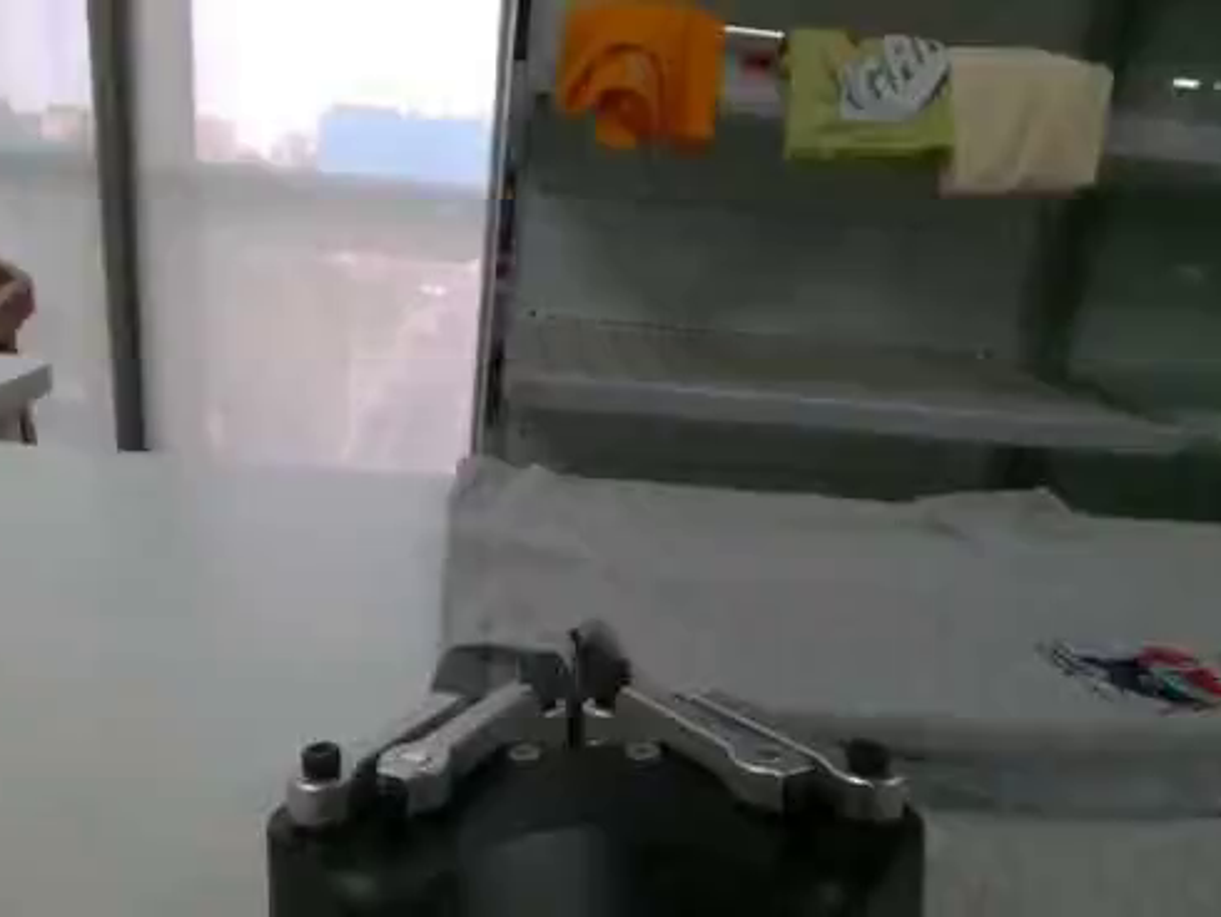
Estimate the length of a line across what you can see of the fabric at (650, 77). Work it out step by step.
Real size ~ 17.8 cm
Opposite edges: (561, 77), (721, 77)
Apparent size = 721 - 561 = 160 px
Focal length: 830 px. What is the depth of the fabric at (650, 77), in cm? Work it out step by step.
Depth = focal length * real size / apparent size = 830 * 17.8 / 160 = 92.3 cm
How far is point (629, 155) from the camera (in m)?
1.286
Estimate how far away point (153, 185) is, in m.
1.508
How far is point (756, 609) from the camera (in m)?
0.358
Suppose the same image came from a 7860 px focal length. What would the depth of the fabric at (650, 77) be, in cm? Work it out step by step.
Depth = focal length * real size / apparent size = 7860 * 17.8 / 160 = 874.4 cm
